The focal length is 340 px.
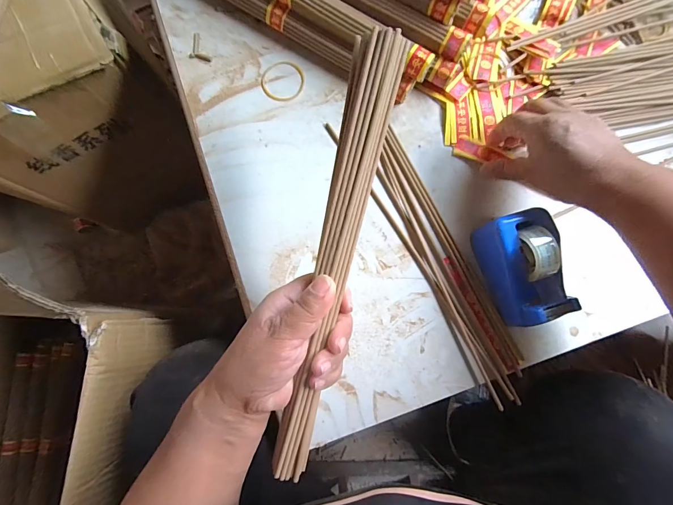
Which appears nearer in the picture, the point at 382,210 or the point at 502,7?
the point at 382,210

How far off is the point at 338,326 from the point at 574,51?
404 millimetres

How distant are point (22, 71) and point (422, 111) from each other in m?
0.445

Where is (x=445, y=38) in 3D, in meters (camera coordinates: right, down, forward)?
(0.104, -0.204, 0.328)

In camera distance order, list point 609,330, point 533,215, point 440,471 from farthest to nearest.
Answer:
1. point 440,471
2. point 609,330
3. point 533,215

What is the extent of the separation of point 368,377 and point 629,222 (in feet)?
0.792

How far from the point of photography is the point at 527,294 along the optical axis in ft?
0.987

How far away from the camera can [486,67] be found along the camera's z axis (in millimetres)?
360

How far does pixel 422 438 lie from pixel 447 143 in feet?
2.055

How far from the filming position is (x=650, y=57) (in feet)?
1.231

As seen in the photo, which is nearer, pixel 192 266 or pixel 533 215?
pixel 533 215

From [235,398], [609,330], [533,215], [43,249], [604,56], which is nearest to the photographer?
[235,398]

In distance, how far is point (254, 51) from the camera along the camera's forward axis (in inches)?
14.43

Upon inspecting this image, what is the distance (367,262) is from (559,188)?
6.90 inches

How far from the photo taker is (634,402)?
34.4 centimetres

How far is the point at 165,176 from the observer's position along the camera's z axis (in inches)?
24.50

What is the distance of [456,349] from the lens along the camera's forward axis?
327 mm

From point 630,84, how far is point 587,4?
0.356 feet

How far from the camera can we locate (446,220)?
1.134ft

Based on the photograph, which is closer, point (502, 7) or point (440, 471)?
point (502, 7)

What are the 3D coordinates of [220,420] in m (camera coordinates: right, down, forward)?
(-0.080, 0.117, 0.238)

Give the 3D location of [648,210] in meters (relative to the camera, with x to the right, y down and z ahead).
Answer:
(0.218, -0.029, 0.240)

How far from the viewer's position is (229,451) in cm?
24.6
